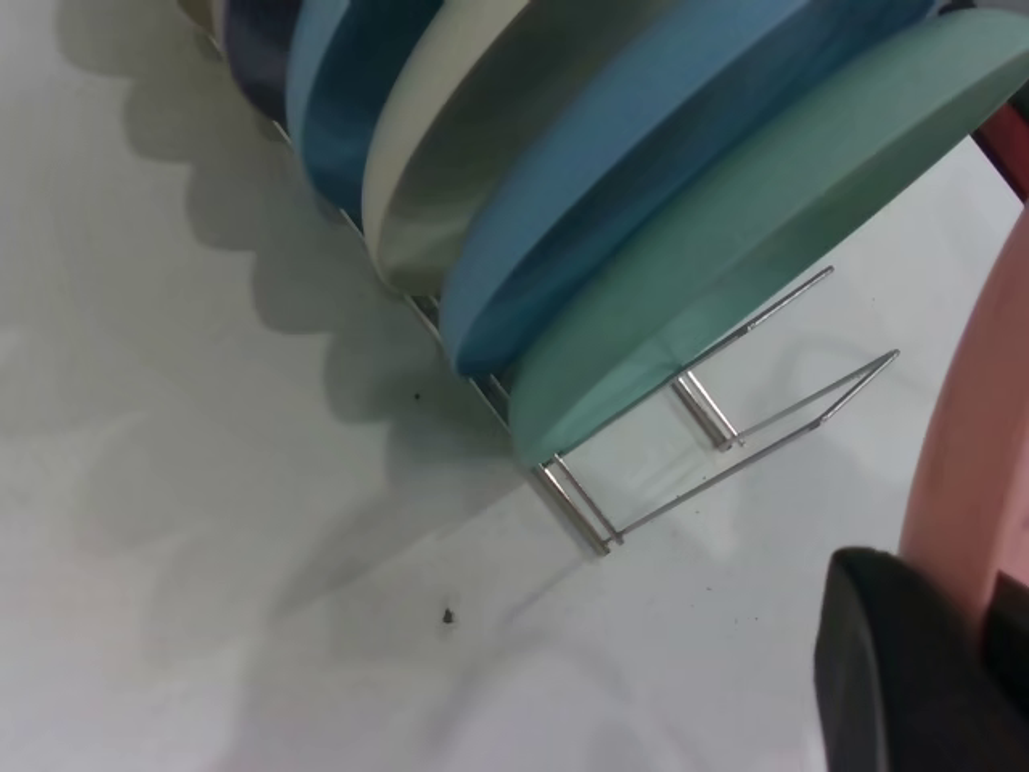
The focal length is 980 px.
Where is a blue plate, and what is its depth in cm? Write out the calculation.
Pixel: (719, 65)
Edge pixels: (600, 75), (689, 181)
Span in the image = sqrt((689 - 600)^2 + (181 - 75)^2) = 138 px
Actual span ≈ 3.0 cm
Depth = focal length * actual span / span in the image = 980 * 3.0 / 138 = 21.3 cm
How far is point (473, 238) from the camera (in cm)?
24.0
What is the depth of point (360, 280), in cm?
34.0
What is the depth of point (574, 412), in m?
0.25
